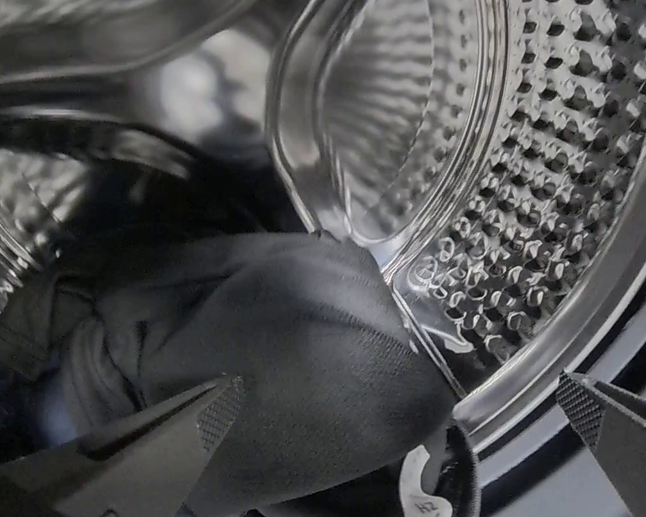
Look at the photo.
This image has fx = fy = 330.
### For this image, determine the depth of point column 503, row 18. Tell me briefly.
That's 22 centimetres.

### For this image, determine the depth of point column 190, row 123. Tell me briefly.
That's 21 centimetres.

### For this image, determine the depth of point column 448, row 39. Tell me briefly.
That's 25 centimetres.

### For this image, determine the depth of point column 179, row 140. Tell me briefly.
That's 22 centimetres.

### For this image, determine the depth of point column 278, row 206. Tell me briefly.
That's 27 centimetres.

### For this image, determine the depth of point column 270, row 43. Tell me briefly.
That's 19 centimetres.

